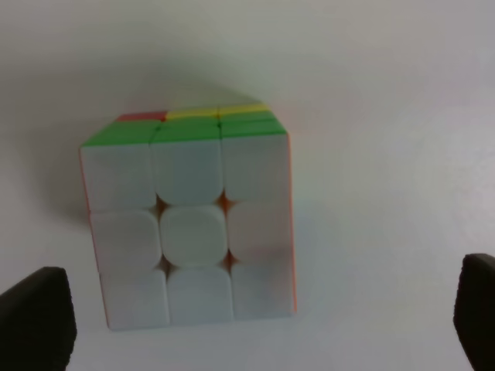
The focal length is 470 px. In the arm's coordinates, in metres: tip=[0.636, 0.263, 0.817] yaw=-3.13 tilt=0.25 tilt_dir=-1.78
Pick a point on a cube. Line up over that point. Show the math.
Cube: pixel (190, 233)
Spot straight below the gripper: (259, 275)
Gap right in the picture: about -0.019 m
Gap up in the picture: about 0.013 m
Picture right, in the arm's axes = (cos(yaw), sin(yaw)) = (cos(-3.13), sin(-3.13)) = (-1.000, -0.012)
Picture up, in the arm's axes = (-sin(yaw), cos(yaw)) = (0.012, -1.000)
Move = gap right * picture right + gap up * picture up = -0.019 * (-1.000, -0.012) + 0.013 * (0.012, -1.000) = (0.019, -0.013) m
Goal = tip + move = (0.636, 0.263) + (0.019, -0.013) = (0.655, 0.250) m
Length of the move = sqrt(0.019^2 + (-0.013)^2) = 0.023 m
Lined up before the move (within 0.02 m)? 0.023 >= 0.02, so no
